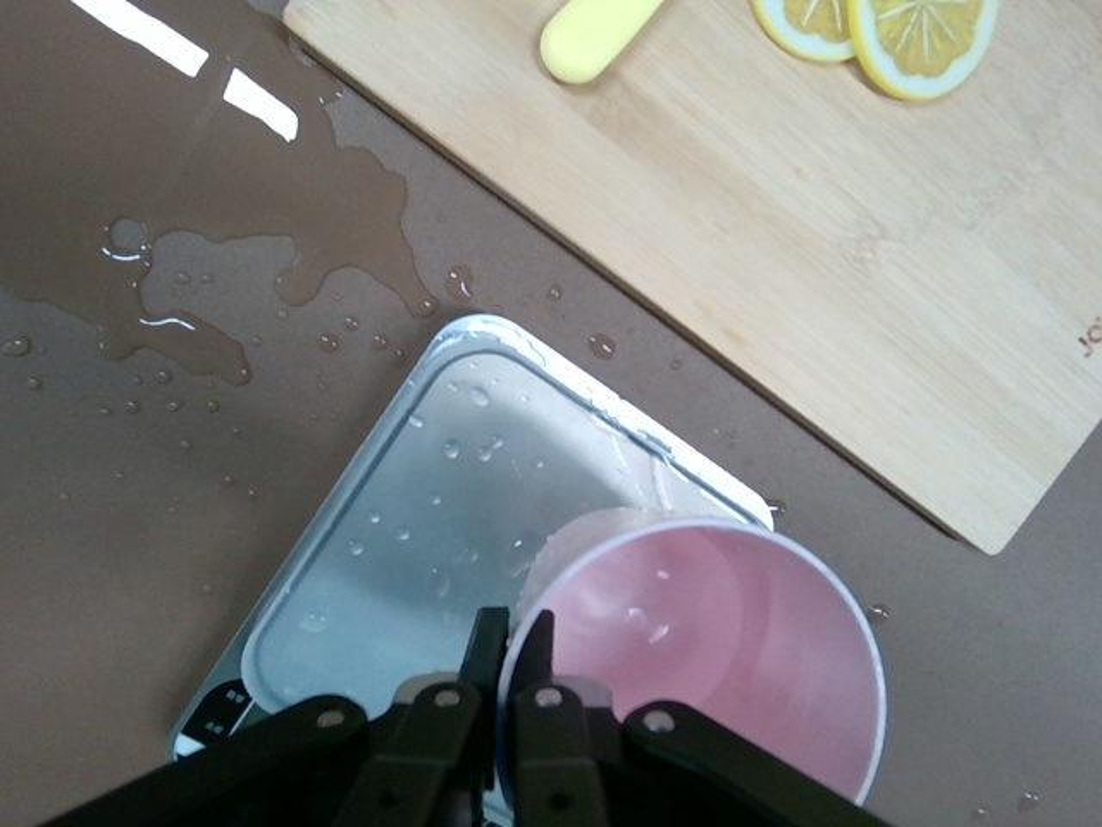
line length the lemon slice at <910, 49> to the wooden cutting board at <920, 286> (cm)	8.1
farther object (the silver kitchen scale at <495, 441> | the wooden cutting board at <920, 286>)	wooden cutting board
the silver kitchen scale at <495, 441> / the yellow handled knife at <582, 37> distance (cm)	13.2
